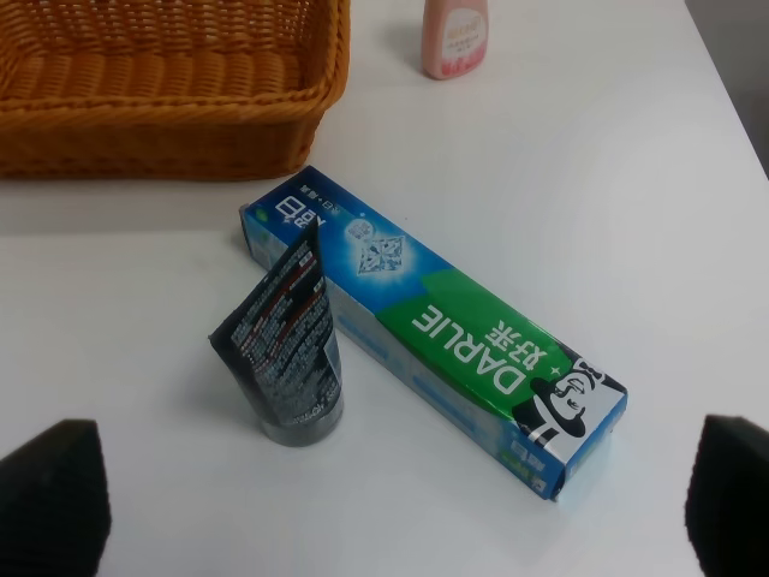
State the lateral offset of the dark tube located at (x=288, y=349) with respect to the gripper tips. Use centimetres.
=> left by 4.1 cm
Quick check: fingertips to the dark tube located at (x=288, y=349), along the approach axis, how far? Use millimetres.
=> around 196 mm
